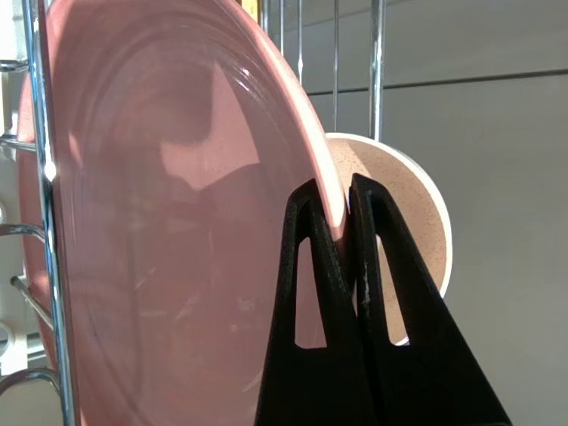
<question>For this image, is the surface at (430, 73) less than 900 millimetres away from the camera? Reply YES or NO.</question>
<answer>YES.</answer>
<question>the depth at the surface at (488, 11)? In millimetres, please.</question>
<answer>About 347 millimetres.</answer>
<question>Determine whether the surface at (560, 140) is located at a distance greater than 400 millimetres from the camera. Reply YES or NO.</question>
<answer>NO.</answer>
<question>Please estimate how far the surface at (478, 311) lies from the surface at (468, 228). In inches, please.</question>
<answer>About 2.6 inches.</answer>
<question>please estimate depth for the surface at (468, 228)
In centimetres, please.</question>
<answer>About 37.6 centimetres.</answer>
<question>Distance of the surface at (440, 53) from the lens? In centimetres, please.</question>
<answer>About 38.0 centimetres.</answer>
